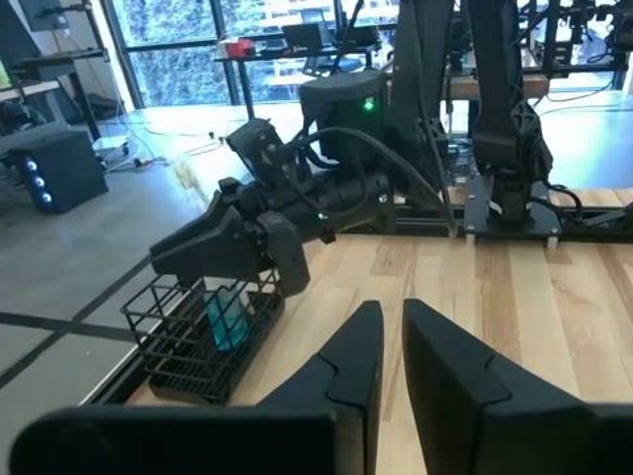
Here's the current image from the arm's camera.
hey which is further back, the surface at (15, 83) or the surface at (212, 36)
surface at (212, 36)
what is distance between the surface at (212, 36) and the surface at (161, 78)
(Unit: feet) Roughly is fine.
3
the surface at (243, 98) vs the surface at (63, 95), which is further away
surface at (243, 98)
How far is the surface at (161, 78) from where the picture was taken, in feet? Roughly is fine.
17
